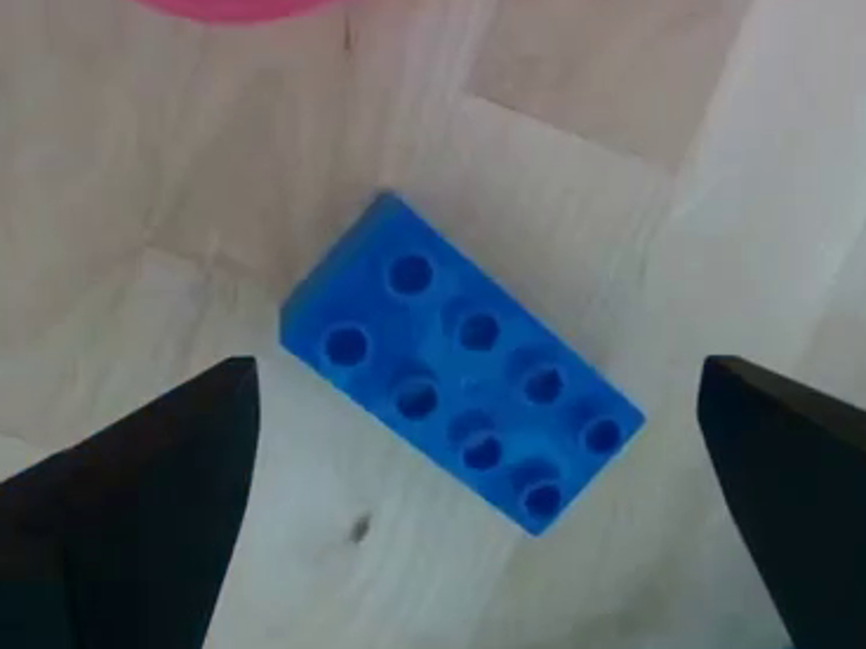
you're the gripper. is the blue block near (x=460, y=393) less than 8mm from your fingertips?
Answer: no
